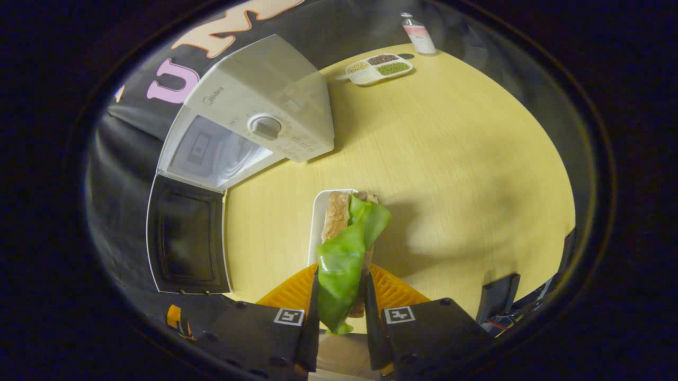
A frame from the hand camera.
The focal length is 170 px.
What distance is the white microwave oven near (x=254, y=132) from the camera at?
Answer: 18.3 cm.
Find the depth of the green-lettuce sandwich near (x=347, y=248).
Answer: 11.1 cm.
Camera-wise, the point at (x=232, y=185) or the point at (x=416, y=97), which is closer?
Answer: The point at (x=416, y=97).
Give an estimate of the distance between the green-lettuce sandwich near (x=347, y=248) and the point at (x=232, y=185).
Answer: 44.1 cm.
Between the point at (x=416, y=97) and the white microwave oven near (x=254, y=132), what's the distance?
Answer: 27.7 cm.
